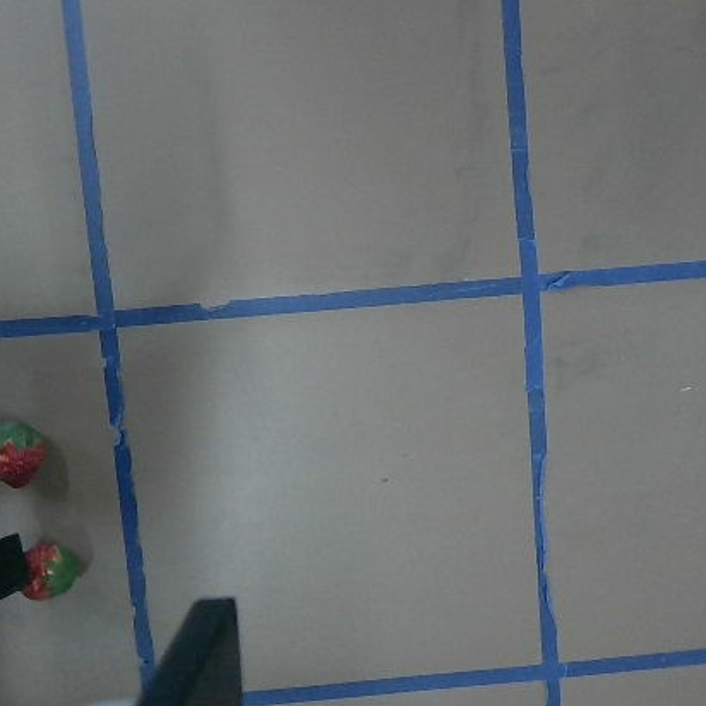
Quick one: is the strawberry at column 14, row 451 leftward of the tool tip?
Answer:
Yes
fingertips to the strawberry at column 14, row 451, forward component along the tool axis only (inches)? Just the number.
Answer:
10.5
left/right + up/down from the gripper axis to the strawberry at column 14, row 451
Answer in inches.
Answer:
9.2 to the left, 1.5 down
